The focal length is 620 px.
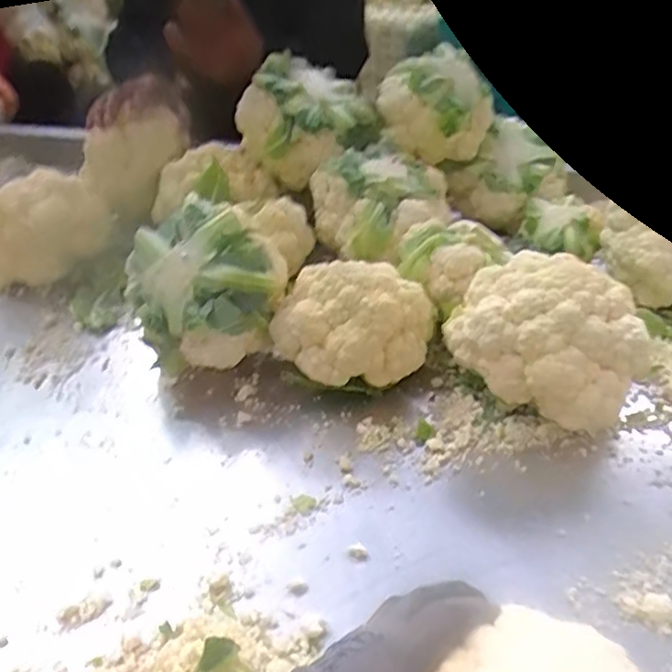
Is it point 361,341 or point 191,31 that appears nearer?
point 361,341

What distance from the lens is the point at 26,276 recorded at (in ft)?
2.868

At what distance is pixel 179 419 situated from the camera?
66.6 centimetres

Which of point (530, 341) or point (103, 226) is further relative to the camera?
point (103, 226)

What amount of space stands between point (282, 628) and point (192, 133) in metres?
0.842

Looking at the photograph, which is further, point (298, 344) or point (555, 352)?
point (298, 344)

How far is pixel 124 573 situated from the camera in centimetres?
50.5

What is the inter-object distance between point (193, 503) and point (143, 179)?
22.82 inches

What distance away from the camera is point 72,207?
0.886 meters

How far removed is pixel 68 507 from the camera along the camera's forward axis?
0.561 m

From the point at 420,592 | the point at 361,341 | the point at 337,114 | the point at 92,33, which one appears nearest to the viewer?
the point at 420,592

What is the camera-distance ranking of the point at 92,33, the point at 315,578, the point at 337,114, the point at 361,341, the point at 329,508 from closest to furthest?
the point at 315,578 < the point at 329,508 < the point at 361,341 < the point at 337,114 < the point at 92,33

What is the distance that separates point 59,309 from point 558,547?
2.196ft

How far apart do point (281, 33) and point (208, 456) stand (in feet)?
3.314

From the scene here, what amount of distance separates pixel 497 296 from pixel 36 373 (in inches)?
20.89

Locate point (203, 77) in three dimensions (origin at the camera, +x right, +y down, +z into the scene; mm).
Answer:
(-212, -414, 1001)

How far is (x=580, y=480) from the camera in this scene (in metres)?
0.582

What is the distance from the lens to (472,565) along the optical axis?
0.505m

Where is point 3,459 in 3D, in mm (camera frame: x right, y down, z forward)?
(-339, 125, 629)

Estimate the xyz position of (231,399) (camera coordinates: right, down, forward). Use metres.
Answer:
(-0.114, 0.070, 0.677)

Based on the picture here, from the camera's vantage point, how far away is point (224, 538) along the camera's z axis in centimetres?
53.6

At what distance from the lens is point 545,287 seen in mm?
590

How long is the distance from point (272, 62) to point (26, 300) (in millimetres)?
490
